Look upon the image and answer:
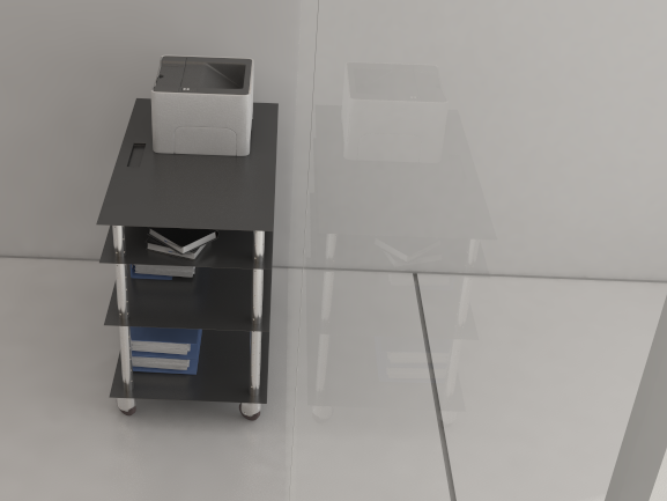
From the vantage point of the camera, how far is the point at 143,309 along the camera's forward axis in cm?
354

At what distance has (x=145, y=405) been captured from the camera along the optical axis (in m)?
3.79

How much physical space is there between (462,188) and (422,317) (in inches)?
4.2

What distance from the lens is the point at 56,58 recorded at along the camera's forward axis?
4.09 meters

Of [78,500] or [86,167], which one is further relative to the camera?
[86,167]

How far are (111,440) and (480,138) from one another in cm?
344

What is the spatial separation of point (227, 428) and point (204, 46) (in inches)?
59.6

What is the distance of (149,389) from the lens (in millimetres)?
3668

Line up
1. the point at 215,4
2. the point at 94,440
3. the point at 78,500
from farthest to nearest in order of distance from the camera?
the point at 215,4 → the point at 94,440 → the point at 78,500

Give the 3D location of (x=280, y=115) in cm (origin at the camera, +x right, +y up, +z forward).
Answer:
(-22, 56, 426)

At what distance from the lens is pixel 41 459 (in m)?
3.51

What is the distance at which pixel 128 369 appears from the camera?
11.8 ft

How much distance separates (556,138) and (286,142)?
13.4 ft

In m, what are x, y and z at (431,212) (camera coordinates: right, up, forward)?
(0.04, 0.02, 0.47)

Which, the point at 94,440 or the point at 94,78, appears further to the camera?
the point at 94,78

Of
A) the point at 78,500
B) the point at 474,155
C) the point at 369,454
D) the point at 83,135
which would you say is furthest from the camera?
the point at 83,135

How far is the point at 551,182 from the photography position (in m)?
0.27

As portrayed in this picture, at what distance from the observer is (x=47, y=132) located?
14.0ft

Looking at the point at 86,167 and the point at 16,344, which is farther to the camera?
the point at 86,167

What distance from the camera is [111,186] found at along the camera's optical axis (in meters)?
3.45

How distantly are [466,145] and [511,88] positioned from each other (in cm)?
7

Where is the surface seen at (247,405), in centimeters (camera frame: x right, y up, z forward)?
(-31, -56, 371)

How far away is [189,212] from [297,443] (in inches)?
49.1
